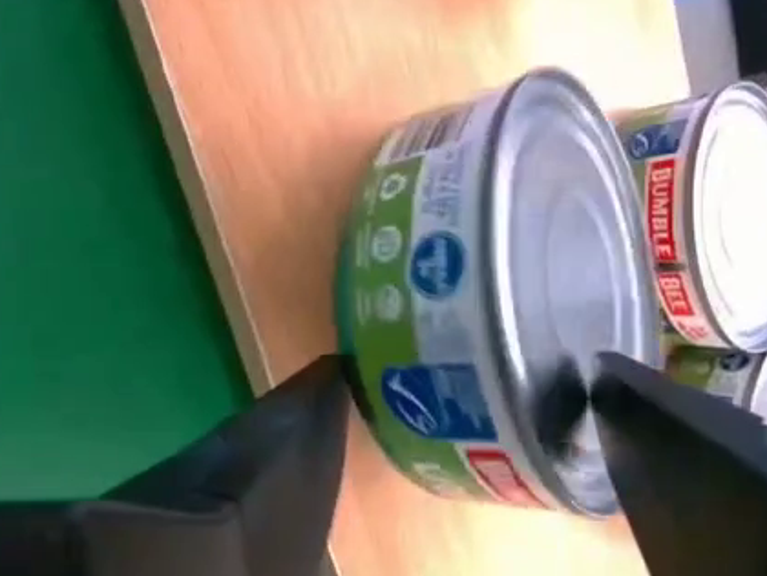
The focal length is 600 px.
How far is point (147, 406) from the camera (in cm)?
14.5
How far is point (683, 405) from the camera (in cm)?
8.1
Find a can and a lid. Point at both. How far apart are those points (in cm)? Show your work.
Can: pixel (493, 284), depth ≈ 9.1 cm
Lid: pixel (570, 277), depth ≈ 11.0 cm
Offset in the image plane ≈ 1.6 cm
Depth offset = 11.0 − 9.1 = 1.9 cm
Total distance = √(offset in the image plane² + depth offset²) = √(1.6² + 1.9²) = 2.5 cm
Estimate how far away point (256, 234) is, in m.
0.117
